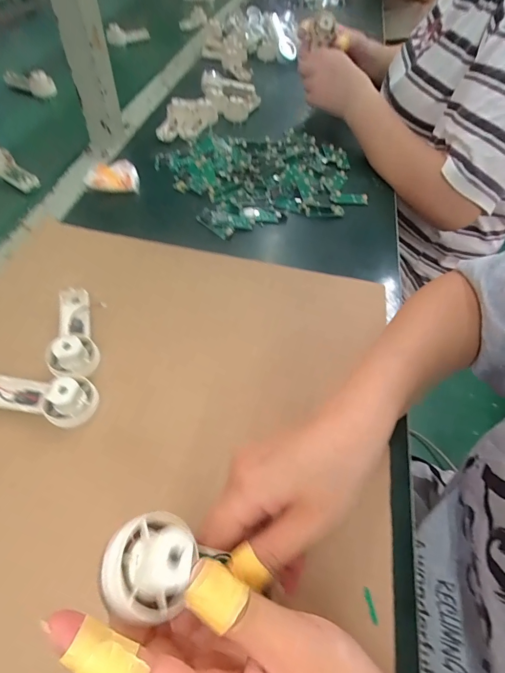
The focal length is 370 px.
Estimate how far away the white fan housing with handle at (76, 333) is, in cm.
32.4
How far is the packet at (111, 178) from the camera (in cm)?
48.1
